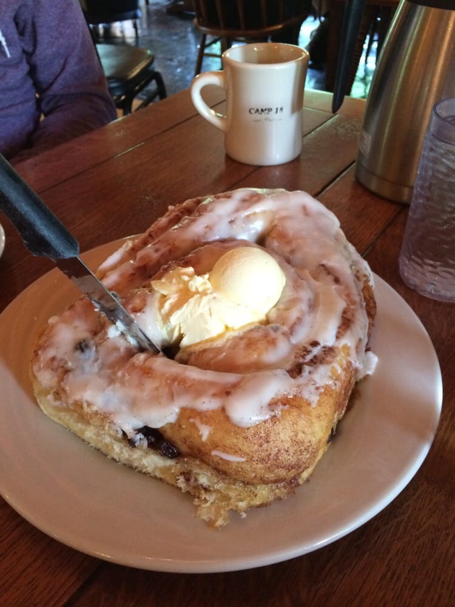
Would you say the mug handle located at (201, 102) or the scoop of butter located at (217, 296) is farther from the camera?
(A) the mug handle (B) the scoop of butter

(A) the mug handle

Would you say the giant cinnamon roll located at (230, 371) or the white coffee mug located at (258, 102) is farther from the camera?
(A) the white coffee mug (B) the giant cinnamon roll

(A) the white coffee mug

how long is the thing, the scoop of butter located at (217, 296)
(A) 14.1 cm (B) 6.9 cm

(B) 6.9 cm

